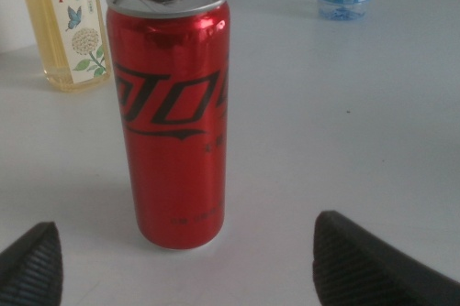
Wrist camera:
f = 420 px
Quick one, camera's view: which side of the yellowish tea bottle at pixel [62, 3] is closer to the gripper, right or left?
[a] right
[b] left
Answer: a
Someone sees this photo directly on a screen. Which half, right or left, should they look at to find the yellowish tea bottle at pixel [62, 3]?
[a] right
[b] left
Answer: b
